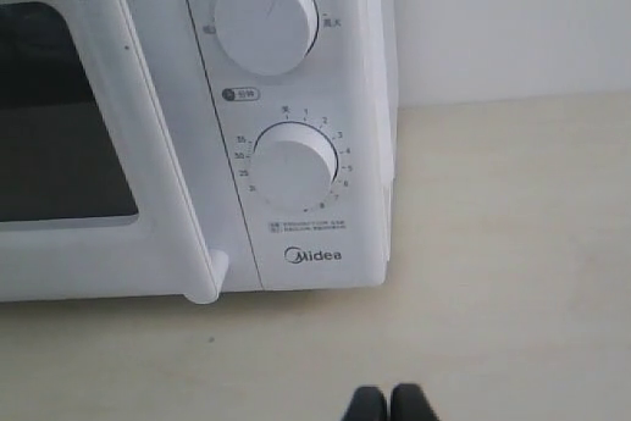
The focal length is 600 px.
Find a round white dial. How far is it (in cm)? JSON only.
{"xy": [266, 35], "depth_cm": 28.0}
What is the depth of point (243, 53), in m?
0.285
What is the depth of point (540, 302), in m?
0.396
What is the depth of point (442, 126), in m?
0.632
